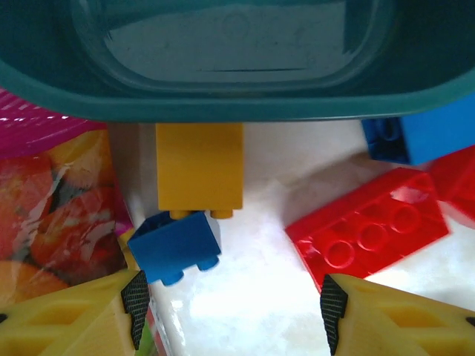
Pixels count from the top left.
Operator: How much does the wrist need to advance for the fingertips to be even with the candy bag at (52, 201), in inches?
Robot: 0.7 in.
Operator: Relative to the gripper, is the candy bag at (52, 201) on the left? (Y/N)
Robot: Y
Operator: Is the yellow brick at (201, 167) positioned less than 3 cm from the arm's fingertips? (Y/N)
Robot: N
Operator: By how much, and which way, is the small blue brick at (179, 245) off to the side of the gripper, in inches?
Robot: Roughly 0.8 in left.
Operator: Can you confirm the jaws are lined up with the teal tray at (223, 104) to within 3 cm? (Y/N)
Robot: N
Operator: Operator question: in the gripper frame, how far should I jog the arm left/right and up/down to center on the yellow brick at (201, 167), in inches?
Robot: Move 0.5 in left and 1.2 in up.
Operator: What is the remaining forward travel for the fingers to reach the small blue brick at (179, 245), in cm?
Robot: 2.0 cm forward.
